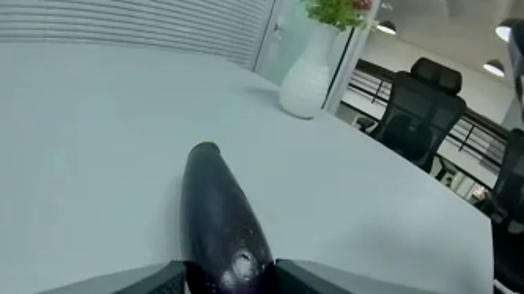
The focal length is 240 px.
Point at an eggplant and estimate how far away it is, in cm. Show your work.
Location: (213, 205)
Edges: (181, 245), (261, 228)
Size in pixels = √((261 − 181)² + (245 − 228)²) = 82 px
Actual size ≈ 3.8 cm
Depth = focal length × actual size / size in pixels = 240 × 3.8 / 82 = 11.1 cm
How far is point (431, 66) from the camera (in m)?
1.32
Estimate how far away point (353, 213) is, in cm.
25.6
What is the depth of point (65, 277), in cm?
12.0
